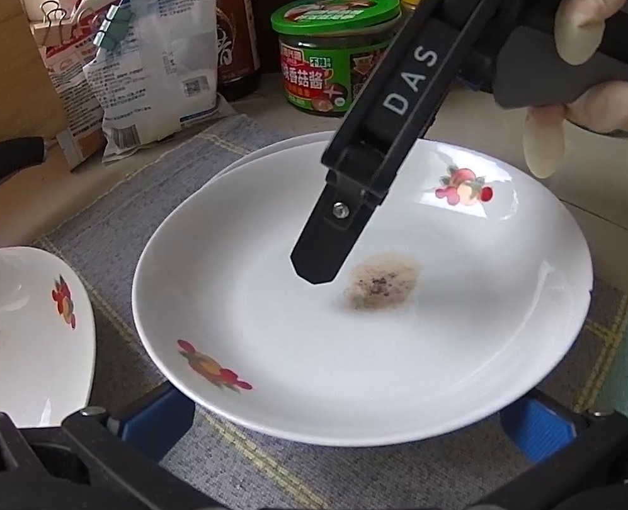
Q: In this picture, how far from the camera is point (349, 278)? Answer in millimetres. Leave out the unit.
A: 188
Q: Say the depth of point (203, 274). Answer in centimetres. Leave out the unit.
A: 18.4
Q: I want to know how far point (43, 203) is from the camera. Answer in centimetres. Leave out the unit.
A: 31.5
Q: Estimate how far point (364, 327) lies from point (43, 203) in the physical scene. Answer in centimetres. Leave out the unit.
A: 27.7
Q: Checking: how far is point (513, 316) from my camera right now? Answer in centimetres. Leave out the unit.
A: 15.4
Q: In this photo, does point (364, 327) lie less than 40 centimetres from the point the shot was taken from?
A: Yes.
